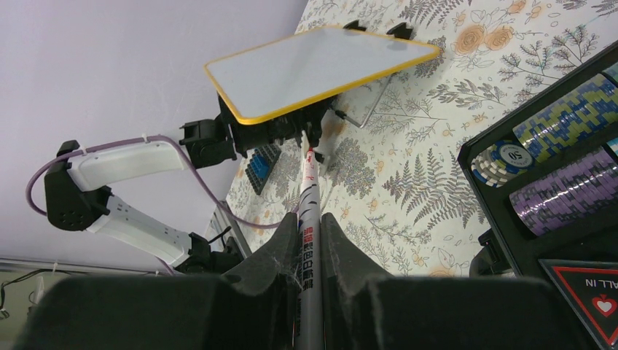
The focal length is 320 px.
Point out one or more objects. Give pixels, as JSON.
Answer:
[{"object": "marker", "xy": [305, 175]}, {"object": "whiteboard", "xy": [313, 70]}]

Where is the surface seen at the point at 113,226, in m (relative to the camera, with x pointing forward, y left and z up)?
(0.563, 0.358, -0.086)

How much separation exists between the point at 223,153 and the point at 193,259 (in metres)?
0.284

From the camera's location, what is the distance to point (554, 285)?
0.748 ft

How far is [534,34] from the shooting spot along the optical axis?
1.107ft

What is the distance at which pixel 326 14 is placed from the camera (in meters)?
0.757

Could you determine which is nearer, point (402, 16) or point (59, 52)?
point (402, 16)

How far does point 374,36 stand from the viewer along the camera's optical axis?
1.631 ft

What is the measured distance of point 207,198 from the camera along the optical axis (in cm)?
101.8

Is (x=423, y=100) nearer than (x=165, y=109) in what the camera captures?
Yes

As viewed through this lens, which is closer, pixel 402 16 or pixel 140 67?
pixel 402 16

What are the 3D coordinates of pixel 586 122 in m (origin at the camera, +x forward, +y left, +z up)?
(0.228, -0.200, 0.041)

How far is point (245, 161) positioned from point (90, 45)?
465 mm

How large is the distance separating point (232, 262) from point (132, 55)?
1.889 ft

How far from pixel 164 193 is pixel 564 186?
0.964 m

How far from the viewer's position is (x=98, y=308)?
3.1 centimetres

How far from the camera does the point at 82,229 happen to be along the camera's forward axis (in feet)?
1.718

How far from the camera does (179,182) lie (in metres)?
0.959
